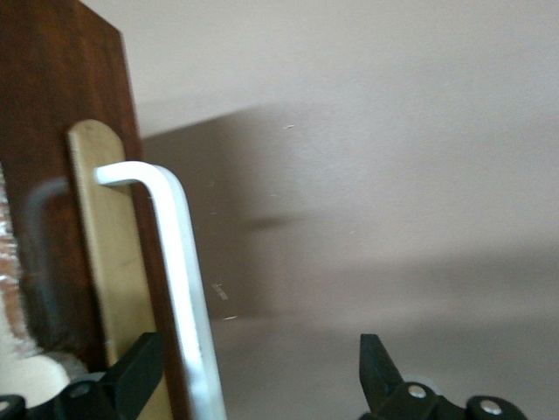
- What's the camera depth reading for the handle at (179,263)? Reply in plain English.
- Close to 5.4in.
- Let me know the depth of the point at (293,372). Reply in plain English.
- Depth: 11.0in.
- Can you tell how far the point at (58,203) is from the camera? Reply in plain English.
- About 5.2in from the camera.
